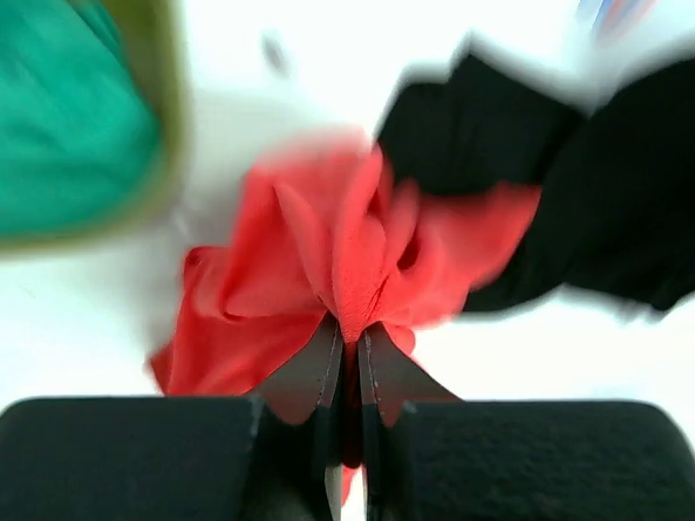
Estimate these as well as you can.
### What's the difference between how far the spot at 274,81 is and how far the spot at 587,430 is from the camera, in m?
0.427 metres.

### Which of the two, the spot at 631,292 or the spot at 35,390, is further from the camera?
The spot at 631,292.

### Say whether the spot at 628,87 is located less than 0.98 metres from the camera that shot this. Yes or no?
Yes.

### Between the spot at 35,390 and the spot at 274,81, what's the distance, in m?
0.356 metres.

### What's the range from the camera to the spot at 121,235, in m?
0.418 metres.

### How far is the spot at 676,114 from where the picture was taken, in m?
0.444 metres.

### If you stretched a string from the spot at 628,87 straight to the spot at 676,114, how long would it be, in m?
0.077 metres.

